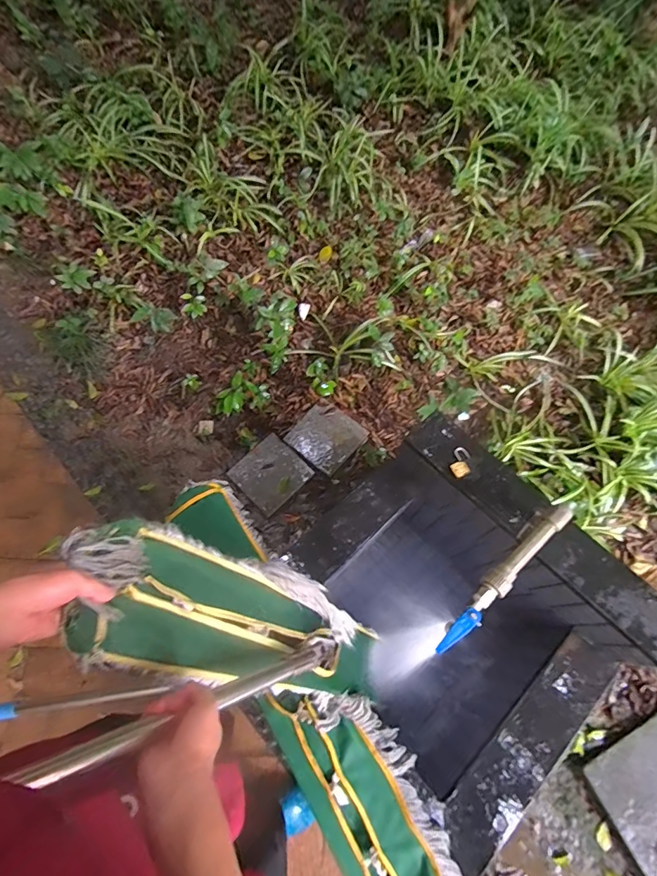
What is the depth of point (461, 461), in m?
0.855
